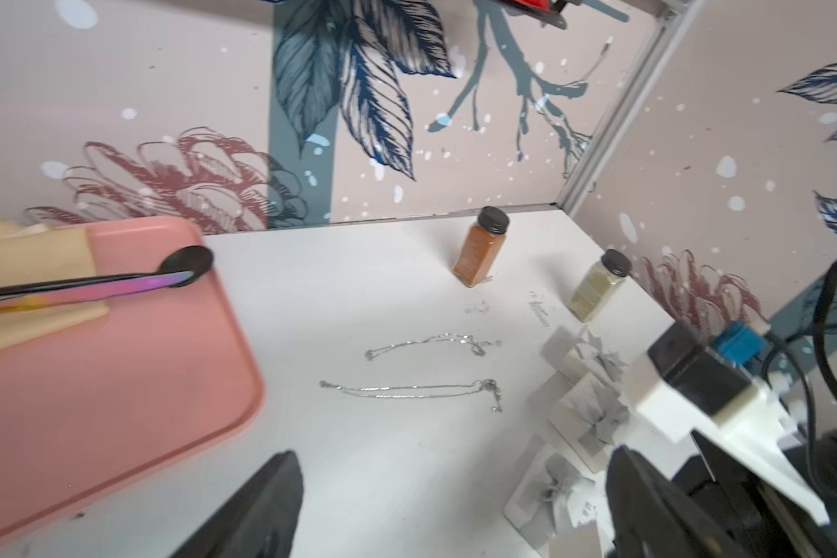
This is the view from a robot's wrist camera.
the pink tray at <72, 412> side relative to gripper (left/right): left
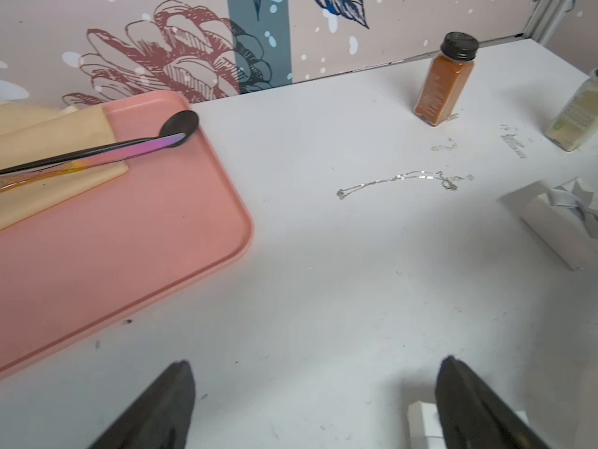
the amber jar at <453, 62> side relative to gripper (left/right): right
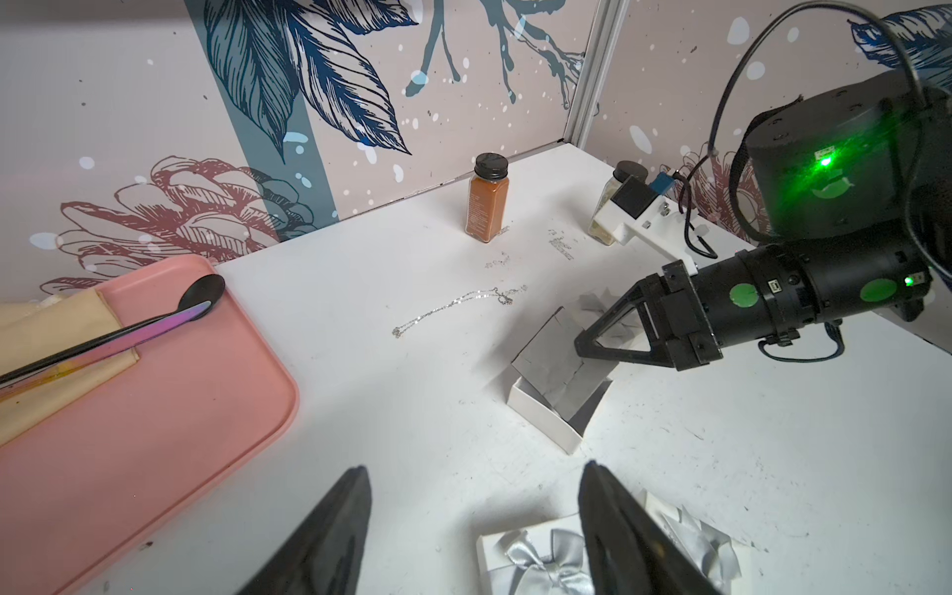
the bottle at <491, 182> side relative to gripper (left/right): right
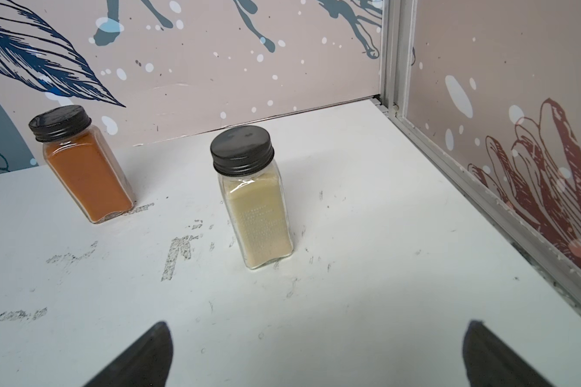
the pale spice jar at <246, 168> side relative to gripper (left/right): left
